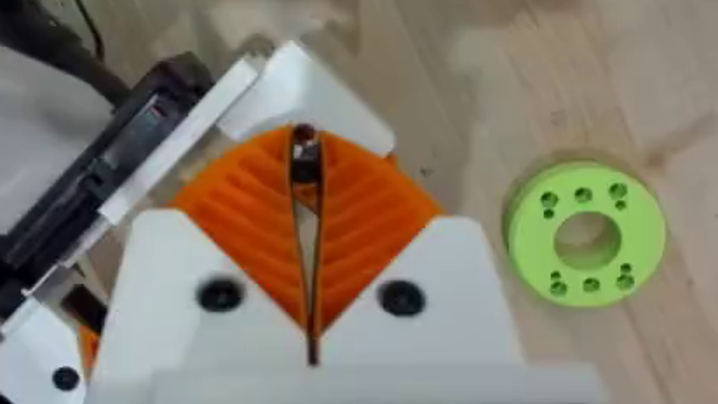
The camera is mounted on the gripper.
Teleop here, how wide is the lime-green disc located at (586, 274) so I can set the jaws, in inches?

roughly 3.5 in

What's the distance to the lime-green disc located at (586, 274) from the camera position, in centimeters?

roughly 37.8 cm

